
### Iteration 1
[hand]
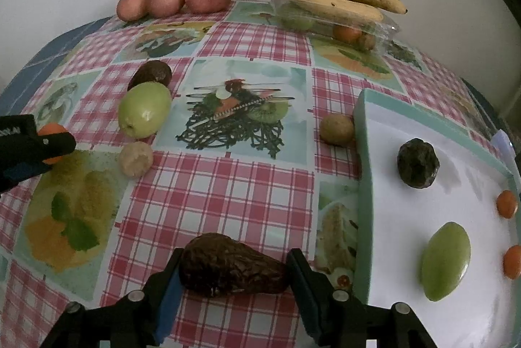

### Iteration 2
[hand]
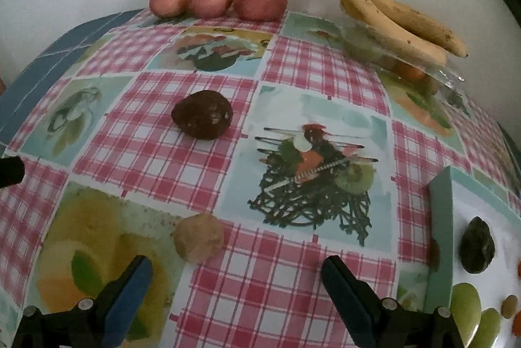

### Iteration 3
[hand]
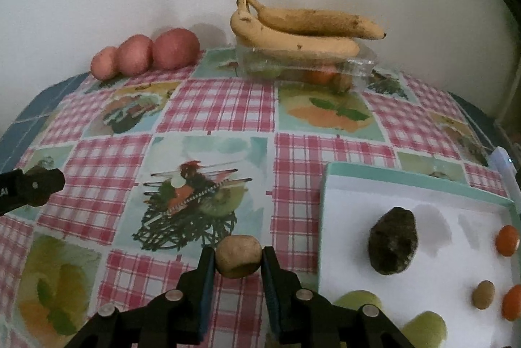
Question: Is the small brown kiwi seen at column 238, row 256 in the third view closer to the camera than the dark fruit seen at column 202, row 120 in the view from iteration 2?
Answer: yes

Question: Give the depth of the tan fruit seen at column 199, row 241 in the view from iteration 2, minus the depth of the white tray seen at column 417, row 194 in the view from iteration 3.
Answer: -0.045 meters

